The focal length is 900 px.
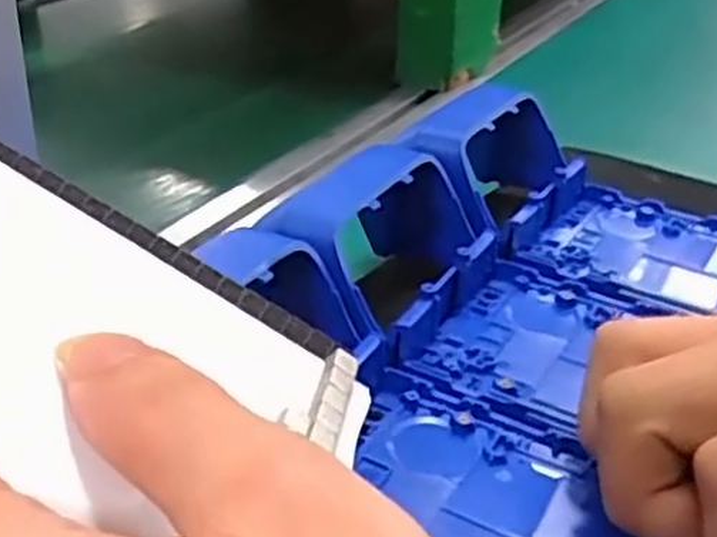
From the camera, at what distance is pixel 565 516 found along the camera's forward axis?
23.9cm

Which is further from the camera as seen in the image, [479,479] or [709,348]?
[479,479]

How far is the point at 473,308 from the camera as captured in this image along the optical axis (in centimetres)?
32.8

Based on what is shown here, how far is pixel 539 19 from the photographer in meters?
0.761

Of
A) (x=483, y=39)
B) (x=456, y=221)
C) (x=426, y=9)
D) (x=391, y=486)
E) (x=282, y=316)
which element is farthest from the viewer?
(x=483, y=39)

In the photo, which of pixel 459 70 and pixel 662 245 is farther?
pixel 459 70

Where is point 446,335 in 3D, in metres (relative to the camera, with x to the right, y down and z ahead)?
(0.030, 0.022, 0.311)

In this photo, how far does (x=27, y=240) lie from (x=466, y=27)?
44.5 cm

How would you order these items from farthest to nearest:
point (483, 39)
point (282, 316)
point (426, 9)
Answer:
point (483, 39), point (426, 9), point (282, 316)

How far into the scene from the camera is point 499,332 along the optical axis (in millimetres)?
311

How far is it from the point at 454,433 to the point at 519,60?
466 millimetres

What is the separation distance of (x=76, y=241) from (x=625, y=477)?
0.138 m

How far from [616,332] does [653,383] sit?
0.079 feet

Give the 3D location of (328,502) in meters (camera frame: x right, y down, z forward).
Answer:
(-0.004, 0.033, 0.131)

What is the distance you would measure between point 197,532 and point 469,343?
0.187 meters

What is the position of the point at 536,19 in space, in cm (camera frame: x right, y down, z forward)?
(14.9, -21.0, 76.5)

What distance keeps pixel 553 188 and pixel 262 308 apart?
8.22 inches

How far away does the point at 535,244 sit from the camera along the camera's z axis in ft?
1.214

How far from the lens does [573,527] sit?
23.6cm

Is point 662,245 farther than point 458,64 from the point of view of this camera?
No

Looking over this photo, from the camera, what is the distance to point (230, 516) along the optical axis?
126mm

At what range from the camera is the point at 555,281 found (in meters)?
0.341

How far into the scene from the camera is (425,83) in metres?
0.590
